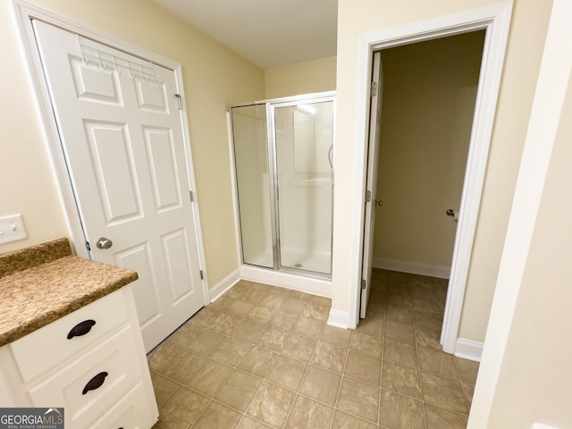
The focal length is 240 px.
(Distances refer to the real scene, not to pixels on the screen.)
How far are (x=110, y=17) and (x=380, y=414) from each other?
8.72 feet

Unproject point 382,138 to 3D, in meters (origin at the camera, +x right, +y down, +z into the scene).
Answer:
(1.05, -0.82, 2.55)

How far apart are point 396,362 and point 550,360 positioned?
3.96 feet

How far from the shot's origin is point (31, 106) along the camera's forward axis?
1096mm

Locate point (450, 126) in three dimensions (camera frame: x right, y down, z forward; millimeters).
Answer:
(1581, -849, 2281)

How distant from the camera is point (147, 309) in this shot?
1688 mm

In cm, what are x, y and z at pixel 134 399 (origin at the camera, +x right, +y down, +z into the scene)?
(-70, 86, 109)

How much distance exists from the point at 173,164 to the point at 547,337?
2.04 meters

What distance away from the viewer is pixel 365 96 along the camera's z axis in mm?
1452

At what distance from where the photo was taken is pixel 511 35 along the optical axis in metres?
1.17

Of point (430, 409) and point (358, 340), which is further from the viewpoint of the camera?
point (358, 340)

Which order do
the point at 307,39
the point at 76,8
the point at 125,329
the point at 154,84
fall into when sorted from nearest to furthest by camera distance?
the point at 125,329 < the point at 76,8 < the point at 154,84 < the point at 307,39

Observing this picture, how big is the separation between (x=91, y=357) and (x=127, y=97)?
1.40m

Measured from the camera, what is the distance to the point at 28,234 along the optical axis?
3.65ft

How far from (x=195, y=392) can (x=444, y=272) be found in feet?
8.52

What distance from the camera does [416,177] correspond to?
2506mm

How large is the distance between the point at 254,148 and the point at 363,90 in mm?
1523

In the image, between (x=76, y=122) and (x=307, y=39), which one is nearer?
(x=76, y=122)

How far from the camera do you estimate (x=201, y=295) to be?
217 cm

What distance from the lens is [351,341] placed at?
69.1 inches

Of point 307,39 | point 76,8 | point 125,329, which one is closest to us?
point 125,329

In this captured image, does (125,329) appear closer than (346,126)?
Yes

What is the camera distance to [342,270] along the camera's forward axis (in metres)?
1.82
